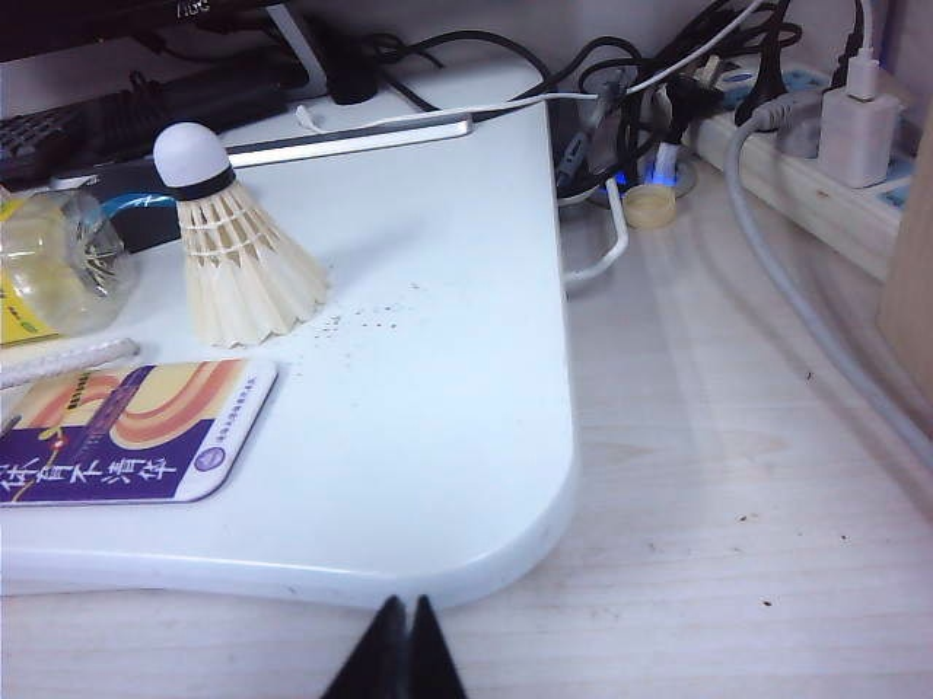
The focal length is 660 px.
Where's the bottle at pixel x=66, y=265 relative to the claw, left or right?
left

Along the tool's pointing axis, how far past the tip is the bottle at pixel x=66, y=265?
approximately 20.5 cm

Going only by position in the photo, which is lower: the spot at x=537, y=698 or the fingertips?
the spot at x=537, y=698

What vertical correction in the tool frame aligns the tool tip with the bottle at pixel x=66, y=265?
down 4.2 cm

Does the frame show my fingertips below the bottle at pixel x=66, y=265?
yes

